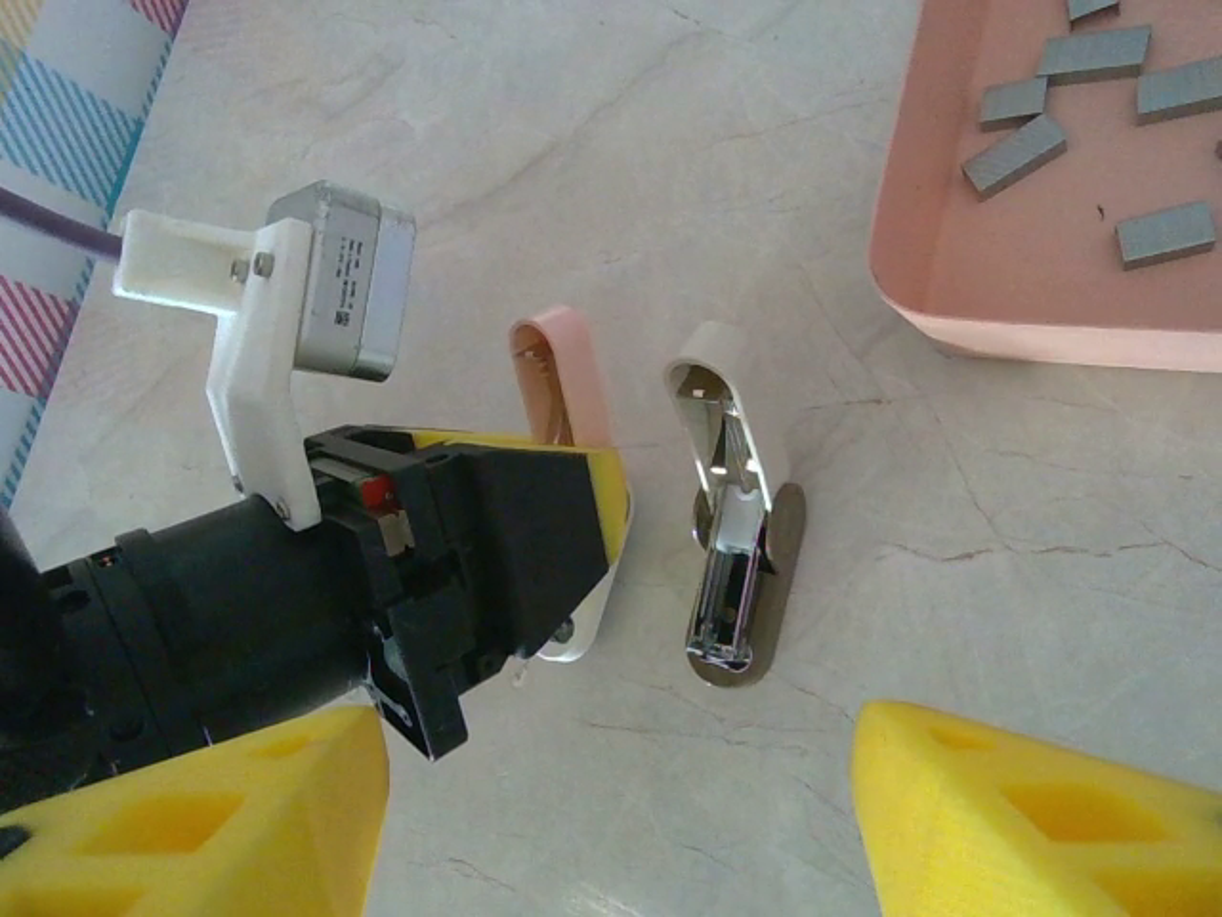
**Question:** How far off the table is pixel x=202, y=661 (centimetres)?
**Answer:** approximately 14 centimetres

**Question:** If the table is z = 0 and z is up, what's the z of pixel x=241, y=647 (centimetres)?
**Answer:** approximately 13 centimetres

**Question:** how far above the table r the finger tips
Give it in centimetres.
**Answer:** approximately 15 centimetres

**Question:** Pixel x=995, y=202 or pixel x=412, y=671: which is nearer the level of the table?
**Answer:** pixel x=995, y=202

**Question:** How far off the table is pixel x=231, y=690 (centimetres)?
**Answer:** approximately 13 centimetres

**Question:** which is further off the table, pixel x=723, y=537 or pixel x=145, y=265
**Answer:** pixel x=145, y=265

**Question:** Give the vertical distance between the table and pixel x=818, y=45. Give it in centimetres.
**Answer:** approximately 0 centimetres

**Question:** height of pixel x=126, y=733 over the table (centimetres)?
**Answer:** approximately 15 centimetres

